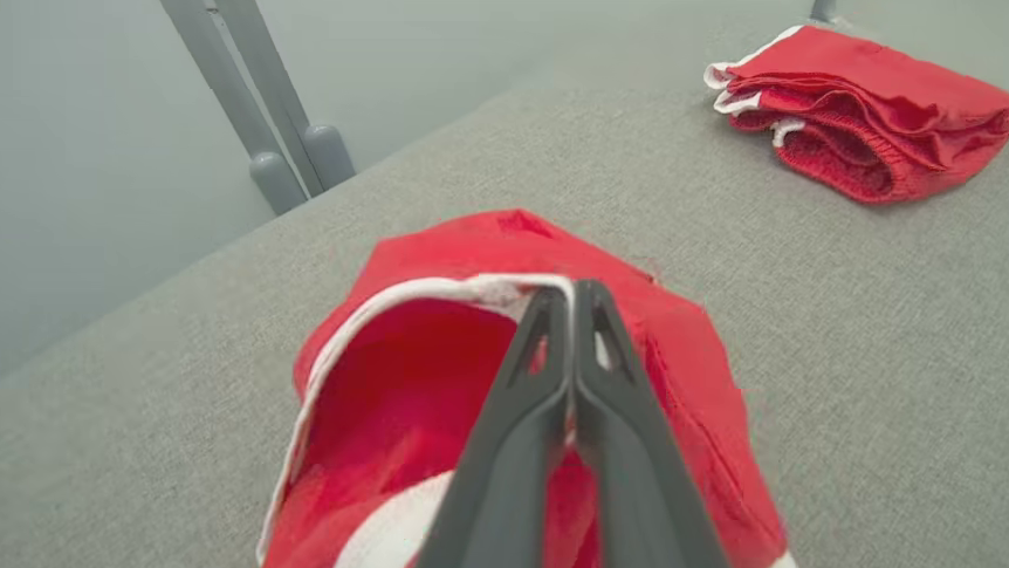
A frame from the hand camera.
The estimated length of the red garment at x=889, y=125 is 0.187 m.
